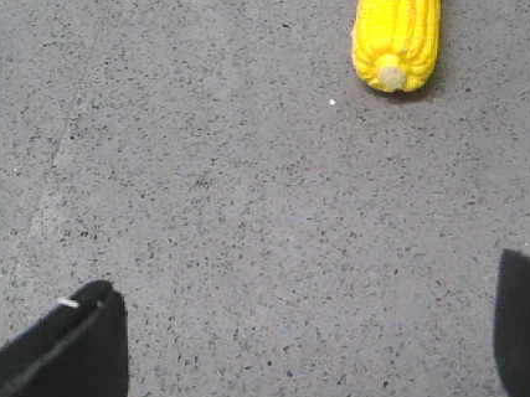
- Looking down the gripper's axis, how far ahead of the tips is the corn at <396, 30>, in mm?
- 245 mm.
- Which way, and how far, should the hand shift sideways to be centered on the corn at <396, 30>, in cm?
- Right: 4.7 cm.
